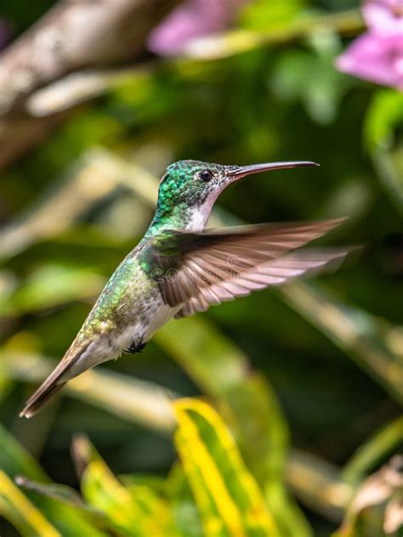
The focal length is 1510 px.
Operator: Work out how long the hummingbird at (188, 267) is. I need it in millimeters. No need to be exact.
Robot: Roughly 98 mm
